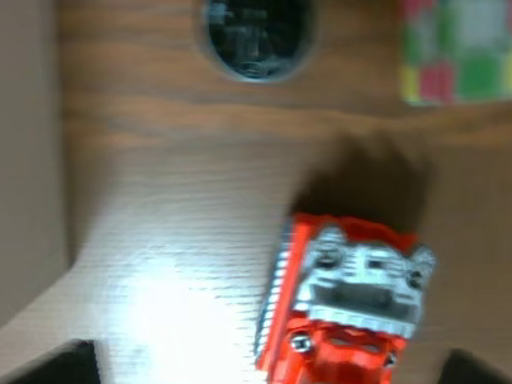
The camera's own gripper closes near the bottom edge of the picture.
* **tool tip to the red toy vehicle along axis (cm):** 7
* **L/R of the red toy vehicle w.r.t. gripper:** right
